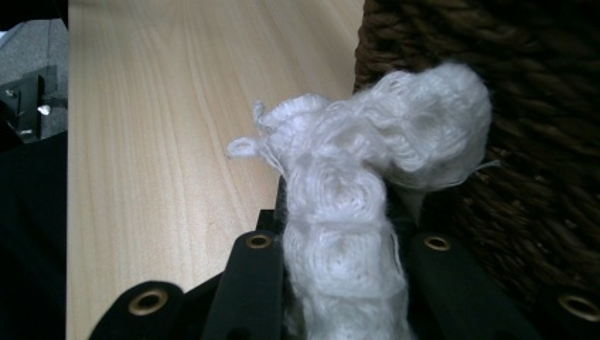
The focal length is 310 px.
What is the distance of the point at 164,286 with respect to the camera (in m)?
0.06

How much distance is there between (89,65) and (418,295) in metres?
0.24

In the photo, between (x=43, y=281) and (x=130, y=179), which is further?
(x=43, y=281)

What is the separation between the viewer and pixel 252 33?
215 millimetres

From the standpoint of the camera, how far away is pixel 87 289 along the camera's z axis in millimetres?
137

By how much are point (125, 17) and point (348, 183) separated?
24.6cm

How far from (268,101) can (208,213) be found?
0.245 ft

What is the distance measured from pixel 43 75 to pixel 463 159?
150.3 cm

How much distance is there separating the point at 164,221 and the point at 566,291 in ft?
0.49

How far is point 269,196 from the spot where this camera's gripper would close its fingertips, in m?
0.05

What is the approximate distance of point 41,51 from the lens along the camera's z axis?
120.6 centimetres

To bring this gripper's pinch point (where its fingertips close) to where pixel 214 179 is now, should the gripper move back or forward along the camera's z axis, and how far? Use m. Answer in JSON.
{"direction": "forward", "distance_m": 0.048}

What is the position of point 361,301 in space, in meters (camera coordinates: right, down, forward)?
(0.012, 0.026, 0.061)

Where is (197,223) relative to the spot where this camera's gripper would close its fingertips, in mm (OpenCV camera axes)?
(-59, 19, 37)

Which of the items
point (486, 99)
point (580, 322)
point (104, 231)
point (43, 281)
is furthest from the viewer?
point (43, 281)

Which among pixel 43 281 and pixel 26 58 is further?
pixel 26 58

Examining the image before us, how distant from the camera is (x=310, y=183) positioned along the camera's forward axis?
0.07 metres

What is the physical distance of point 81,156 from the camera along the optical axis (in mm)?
172

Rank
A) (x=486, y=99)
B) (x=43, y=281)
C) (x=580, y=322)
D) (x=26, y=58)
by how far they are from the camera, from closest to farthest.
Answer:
1. (x=580, y=322)
2. (x=486, y=99)
3. (x=43, y=281)
4. (x=26, y=58)

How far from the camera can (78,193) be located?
0.16m

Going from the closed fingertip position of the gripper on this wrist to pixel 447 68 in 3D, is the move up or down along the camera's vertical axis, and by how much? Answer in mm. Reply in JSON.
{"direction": "up", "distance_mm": 31}

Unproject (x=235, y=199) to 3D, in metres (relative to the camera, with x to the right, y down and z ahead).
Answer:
(-0.032, 0.015, 0.154)

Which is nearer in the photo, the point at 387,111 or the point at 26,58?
the point at 387,111

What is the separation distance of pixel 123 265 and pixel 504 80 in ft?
0.53

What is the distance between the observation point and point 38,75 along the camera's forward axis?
1.12m

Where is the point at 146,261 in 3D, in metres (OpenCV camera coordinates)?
(-0.071, 0.042, 0.142)

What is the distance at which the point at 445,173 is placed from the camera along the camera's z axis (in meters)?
0.08
